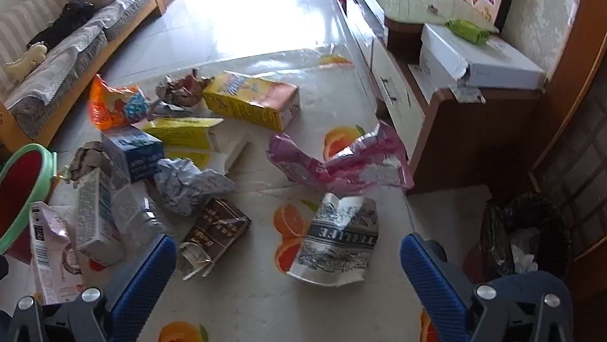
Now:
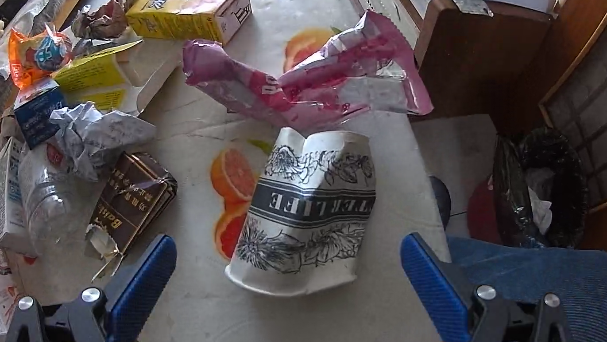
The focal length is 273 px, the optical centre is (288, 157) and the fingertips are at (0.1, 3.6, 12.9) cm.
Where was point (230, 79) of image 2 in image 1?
[297, 161]
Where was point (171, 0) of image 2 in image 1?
[242, 89]
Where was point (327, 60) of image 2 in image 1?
[354, 154]
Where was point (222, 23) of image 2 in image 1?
[282, 115]
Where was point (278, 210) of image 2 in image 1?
[325, 237]
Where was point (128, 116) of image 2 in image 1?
[219, 174]
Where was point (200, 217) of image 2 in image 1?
[265, 245]
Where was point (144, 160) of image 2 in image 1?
[229, 205]
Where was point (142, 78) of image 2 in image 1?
[222, 147]
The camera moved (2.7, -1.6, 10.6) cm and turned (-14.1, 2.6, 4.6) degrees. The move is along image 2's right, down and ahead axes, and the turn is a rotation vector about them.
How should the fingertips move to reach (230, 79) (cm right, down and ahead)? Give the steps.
Match in image 1: (297, 161)
Lens distortion: small
Without the rotation = (297, 161) rotated by (14.1, -2.6, -4.6) degrees = (282, 92)
Parallax in x = 282 − 230 = 52 px
Pixels from centre = 282 − 288 = -6 px
Depth = (focal length × move right − pixels from centre × move ahead) ÷ parallax = (273 × 2.7 − (-6) × 10.6) ÷ 52 = (737.1 − (-63.6)) ÷ 52 = 800.7 ÷ 52 = 15.4 cm
Right of the camera ≈ -3.4 cm
Down from the camera ≈ -4.6 cm
Offset = (right, down, depth) − fingertips = (-3.4, -4.6, 15.4) − (0.1, 3.6, 12.9) = (-3.5, -8.2, 2.5) cm
Between the fingers? no
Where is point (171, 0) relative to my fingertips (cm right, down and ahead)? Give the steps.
Match in image 1: (242, 89)
Lens distortion: too large to triangulate
Depth by eye ≈ 21.9 cm
Right of the camera ≈ -11.6 cm
Down from the camera ≈ -15.5 cm
Offset = (right, down, depth) − fingertips = (-11.6, -15.5, 21.9) − (0.1, 3.6, 12.9) = (-11.7, -19.1, 9.0) cm
Between the fingers? no
